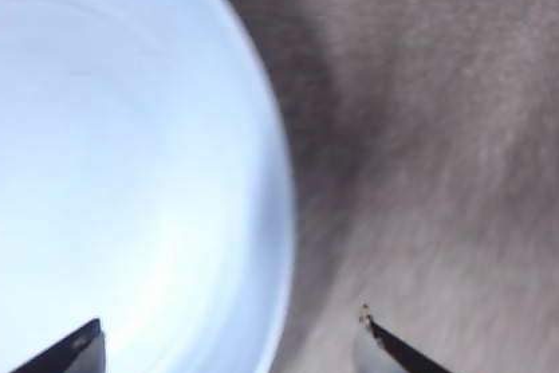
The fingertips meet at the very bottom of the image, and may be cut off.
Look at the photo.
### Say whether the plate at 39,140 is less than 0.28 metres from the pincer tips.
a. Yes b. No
a. Yes

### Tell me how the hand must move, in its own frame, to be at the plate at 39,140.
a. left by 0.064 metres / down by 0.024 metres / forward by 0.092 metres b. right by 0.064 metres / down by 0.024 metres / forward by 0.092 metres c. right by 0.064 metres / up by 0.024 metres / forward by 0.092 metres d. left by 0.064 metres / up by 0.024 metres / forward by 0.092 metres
d. left by 0.064 metres / up by 0.024 metres / forward by 0.092 metres

